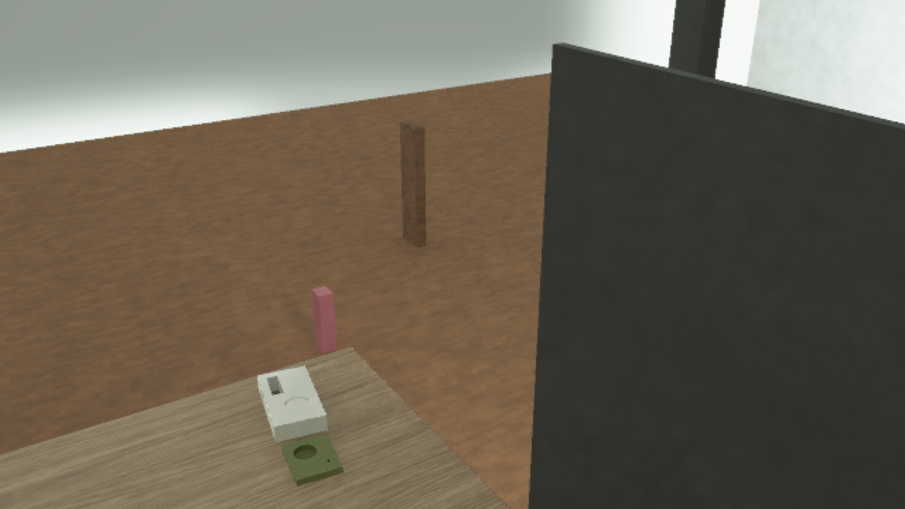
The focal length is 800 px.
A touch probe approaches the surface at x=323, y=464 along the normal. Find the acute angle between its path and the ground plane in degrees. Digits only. 88
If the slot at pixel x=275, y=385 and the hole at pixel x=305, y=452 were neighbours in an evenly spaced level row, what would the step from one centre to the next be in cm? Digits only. 13.1
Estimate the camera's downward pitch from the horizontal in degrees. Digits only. 25
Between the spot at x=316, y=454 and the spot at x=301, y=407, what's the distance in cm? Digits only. 8.4
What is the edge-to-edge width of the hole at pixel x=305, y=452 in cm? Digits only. 2.7
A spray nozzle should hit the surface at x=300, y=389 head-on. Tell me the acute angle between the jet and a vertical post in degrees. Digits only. 1
